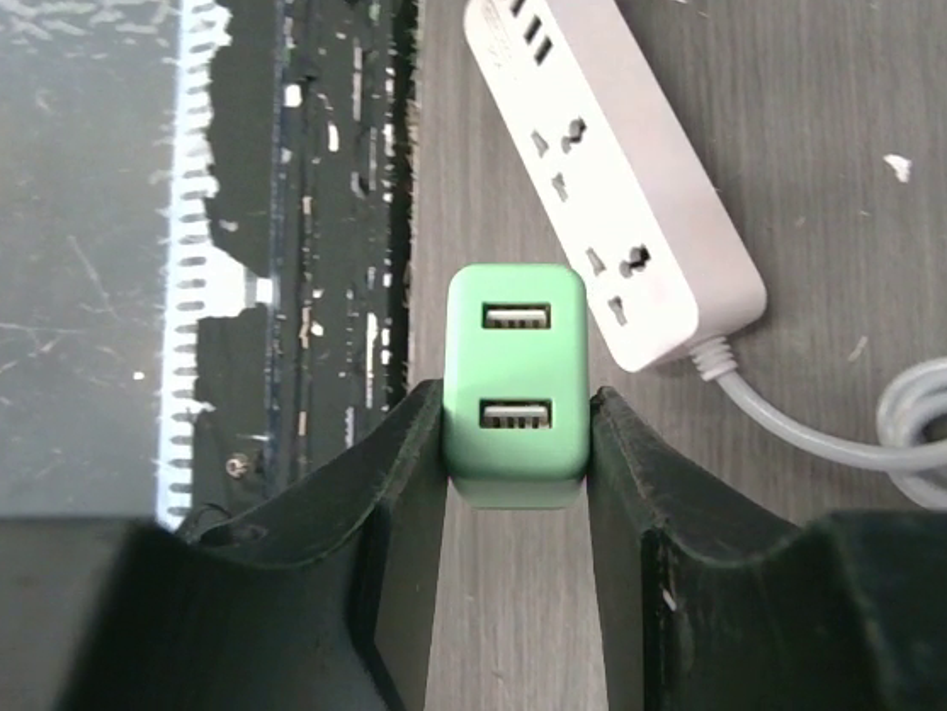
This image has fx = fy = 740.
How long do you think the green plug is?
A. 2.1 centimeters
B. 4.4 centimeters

B.

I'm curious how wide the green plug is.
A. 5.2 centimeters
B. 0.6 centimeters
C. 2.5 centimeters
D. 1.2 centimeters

C.

